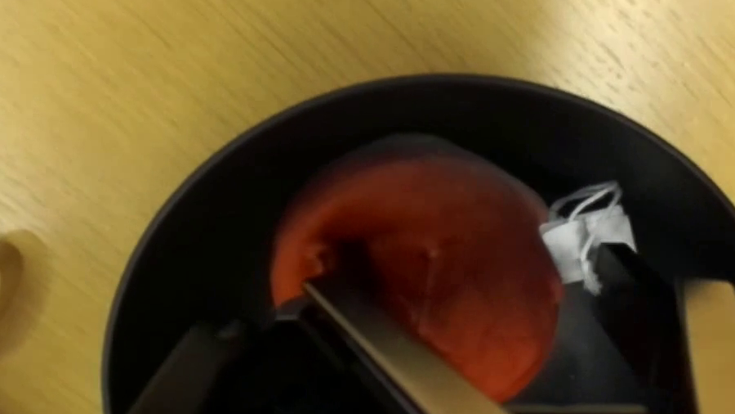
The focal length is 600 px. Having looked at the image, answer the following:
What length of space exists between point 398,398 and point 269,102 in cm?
12.9

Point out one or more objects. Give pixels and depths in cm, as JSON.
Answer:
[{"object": "red plush veggie", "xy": [453, 251], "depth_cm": 13.7}, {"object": "white tag", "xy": [573, 243], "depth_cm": 15.0}]

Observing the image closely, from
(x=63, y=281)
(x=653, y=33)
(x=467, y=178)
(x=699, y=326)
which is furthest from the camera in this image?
(x=63, y=281)

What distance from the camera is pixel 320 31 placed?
187mm

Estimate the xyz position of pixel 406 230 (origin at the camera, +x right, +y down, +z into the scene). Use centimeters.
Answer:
(0.9, 0.5, 13.4)

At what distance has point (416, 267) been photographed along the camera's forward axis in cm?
13.6

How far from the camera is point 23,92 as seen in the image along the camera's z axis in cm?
20.1

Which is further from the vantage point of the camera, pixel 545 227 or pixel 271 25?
pixel 271 25

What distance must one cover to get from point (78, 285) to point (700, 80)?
8.81 inches

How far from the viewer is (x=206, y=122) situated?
0.200m

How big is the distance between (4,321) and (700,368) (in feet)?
0.766

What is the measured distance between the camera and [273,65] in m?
0.192

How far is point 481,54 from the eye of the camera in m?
0.186

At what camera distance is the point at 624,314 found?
0.147m

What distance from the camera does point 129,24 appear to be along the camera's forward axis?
19.1 cm

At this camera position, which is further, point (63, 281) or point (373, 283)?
point (63, 281)

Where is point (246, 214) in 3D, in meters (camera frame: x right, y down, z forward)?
(-0.034, 0.002, 0.167)

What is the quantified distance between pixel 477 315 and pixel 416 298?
0.015 m
